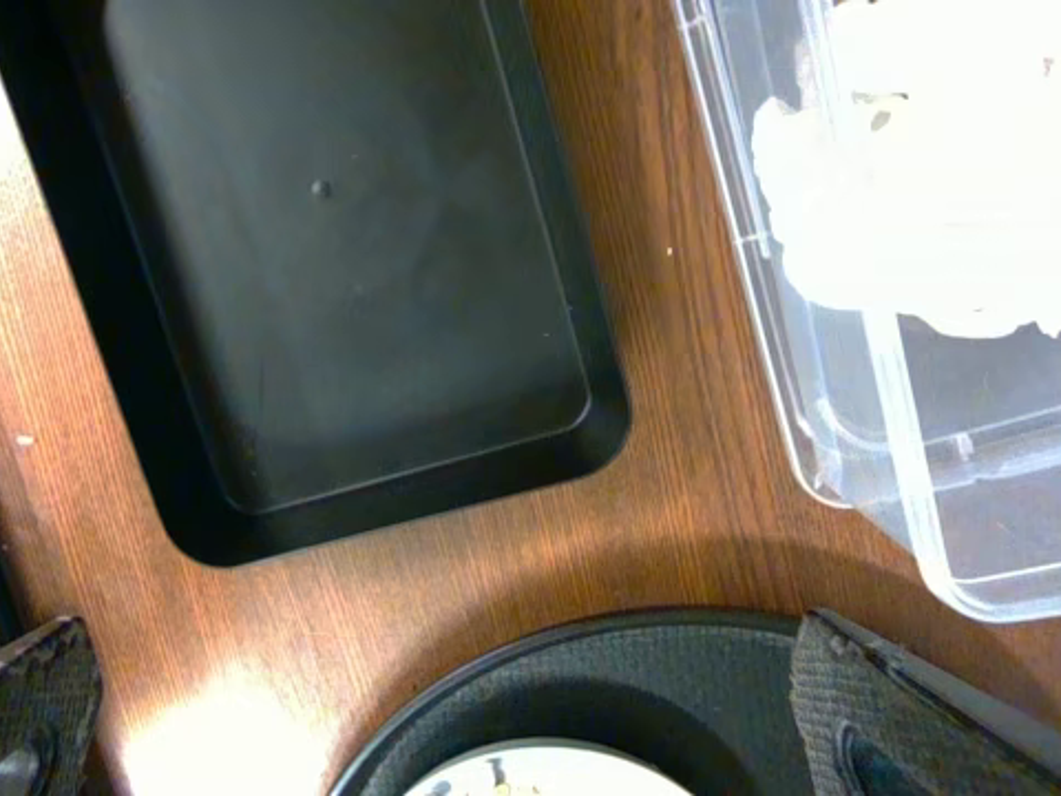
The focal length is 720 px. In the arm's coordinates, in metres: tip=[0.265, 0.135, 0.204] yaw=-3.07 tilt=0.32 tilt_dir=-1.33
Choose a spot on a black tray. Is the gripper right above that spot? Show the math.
Black tray: pixel (295, 147)
Going straight down, the gripper lands at: (477, 406)
Offset right in the image: about -0.077 m
Offset up in the image: about 0.107 m
Image right, in the arm's axes = (cos(yaw), sin(yaw)) = (cos(-3.07), sin(-3.07)) = (-0.997, -0.072)
Image up, in the arm's axes = (-sin(yaw), cos(yaw)) = (0.072, -0.997)
Move = offset right * image right + offset up * image up = -0.077 * (-0.997, -0.072) + 0.107 * (0.072, -0.997) = (0.084, -0.101) m
New position = tip + move = (0.265, 0.135) + (0.084, -0.101) = (0.349, 0.034) m
Length of the move = sqrt(0.084^2 + (-0.101)^2) = 0.131 m
Lined up (within 0.02 m)? 0.131 >= 0.02, so no
